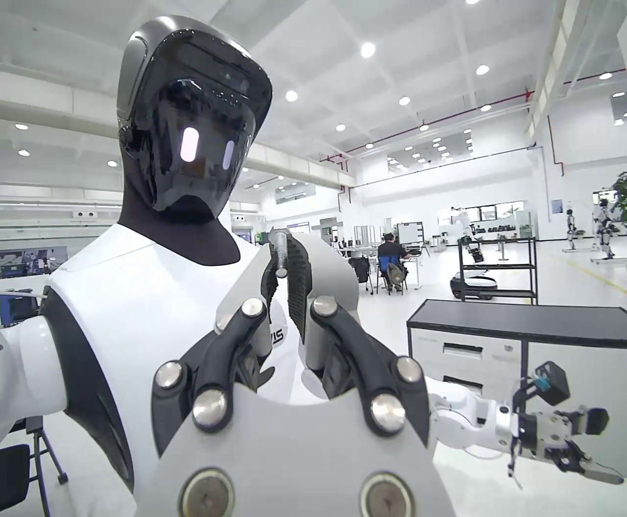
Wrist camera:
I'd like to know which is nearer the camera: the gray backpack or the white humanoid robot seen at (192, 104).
The white humanoid robot.
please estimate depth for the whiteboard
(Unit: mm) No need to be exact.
5360 mm.
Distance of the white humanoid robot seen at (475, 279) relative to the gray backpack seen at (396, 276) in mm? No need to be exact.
1550 mm.
